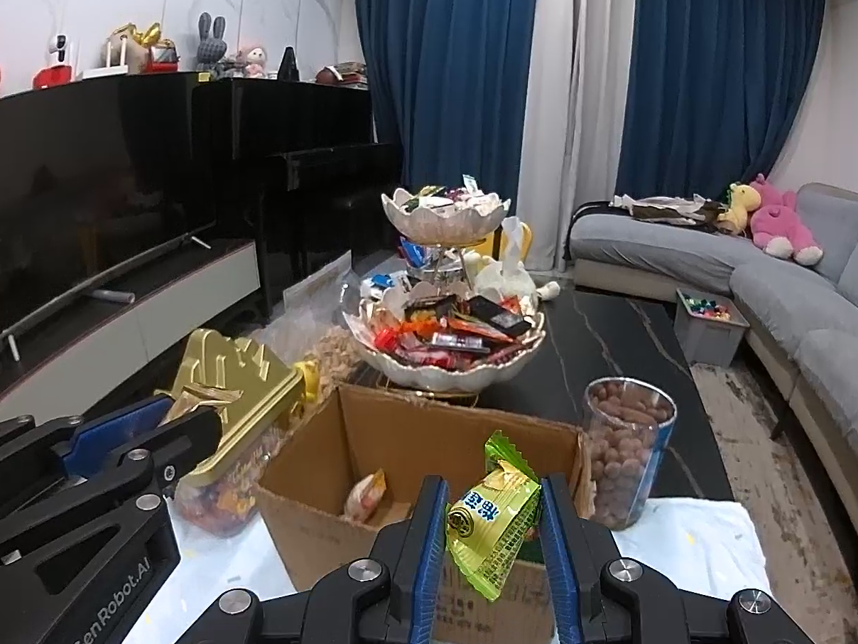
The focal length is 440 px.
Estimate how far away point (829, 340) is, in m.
0.957
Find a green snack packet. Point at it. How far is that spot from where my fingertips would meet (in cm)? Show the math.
Where the fingertips would meet: at (497, 490), depth ≈ 12.9 cm
Green snack packet: at (488, 523), depth ≈ 11.0 cm
Ahead = object depth − fingertip depth = 11.0 − 12.9 = -1.9 cm
Right of the fingertips ≈ -0.2 cm
Down from the fingertips ≈ 0.4 cm
Total distance = √(ahead² + right² + down²) = √((-1.9)² + (-0.2)² + 0.4²) = 2.0 cm
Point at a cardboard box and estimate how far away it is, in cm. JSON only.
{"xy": [362, 430], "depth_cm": 40.8}
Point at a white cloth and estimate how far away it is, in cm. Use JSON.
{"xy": [575, 64], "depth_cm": 205.8}
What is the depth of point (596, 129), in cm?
227.7
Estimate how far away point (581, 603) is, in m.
0.068
